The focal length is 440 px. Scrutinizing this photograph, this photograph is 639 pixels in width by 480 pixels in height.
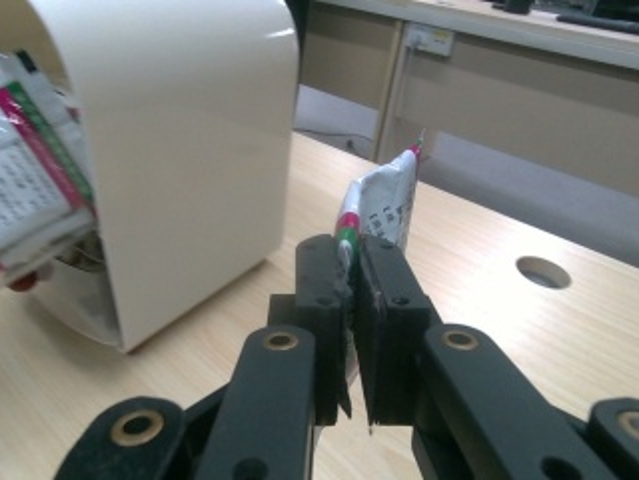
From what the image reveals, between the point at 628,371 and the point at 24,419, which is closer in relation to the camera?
the point at 24,419

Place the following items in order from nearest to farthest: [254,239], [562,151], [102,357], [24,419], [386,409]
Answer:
1. [386,409]
2. [24,419]
3. [102,357]
4. [254,239]
5. [562,151]

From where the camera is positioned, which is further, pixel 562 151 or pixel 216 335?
pixel 562 151

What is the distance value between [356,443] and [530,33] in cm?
141.0

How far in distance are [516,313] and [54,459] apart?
33.9 centimetres

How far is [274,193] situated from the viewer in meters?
0.321

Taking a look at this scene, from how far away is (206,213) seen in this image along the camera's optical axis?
266 millimetres

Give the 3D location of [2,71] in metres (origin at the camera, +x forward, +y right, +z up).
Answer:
(0.164, -0.124, 0.066)

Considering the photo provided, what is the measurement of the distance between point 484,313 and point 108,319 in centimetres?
28.1

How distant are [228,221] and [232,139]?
0.191ft

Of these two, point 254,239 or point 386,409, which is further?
point 254,239

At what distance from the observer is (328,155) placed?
0.581 meters

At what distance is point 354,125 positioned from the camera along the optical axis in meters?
2.408

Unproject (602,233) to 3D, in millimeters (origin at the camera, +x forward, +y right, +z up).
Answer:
(1755, 1119, 28)

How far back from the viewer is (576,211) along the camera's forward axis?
1.872 m

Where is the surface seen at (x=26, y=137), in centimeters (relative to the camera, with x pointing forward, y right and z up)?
(17.4, -12.1, 4.3)

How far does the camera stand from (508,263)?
16.73 inches

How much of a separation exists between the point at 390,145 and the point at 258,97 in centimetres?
157.8

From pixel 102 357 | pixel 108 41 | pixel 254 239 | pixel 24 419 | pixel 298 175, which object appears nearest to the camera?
pixel 108 41

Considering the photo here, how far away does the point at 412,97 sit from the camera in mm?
1608

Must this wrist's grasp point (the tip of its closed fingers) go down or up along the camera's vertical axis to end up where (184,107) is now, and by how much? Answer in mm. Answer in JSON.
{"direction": "up", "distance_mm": 74}

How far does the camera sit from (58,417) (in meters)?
0.239

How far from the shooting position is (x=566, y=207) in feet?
6.226

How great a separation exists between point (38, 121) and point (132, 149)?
3.9cm

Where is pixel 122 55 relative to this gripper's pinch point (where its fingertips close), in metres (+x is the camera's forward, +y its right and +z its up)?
(0.071, -0.089, 0.086)

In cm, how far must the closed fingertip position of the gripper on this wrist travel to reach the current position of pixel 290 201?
36.2

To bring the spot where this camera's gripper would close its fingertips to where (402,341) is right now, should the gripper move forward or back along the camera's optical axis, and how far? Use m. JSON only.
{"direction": "back", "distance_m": 0.035}
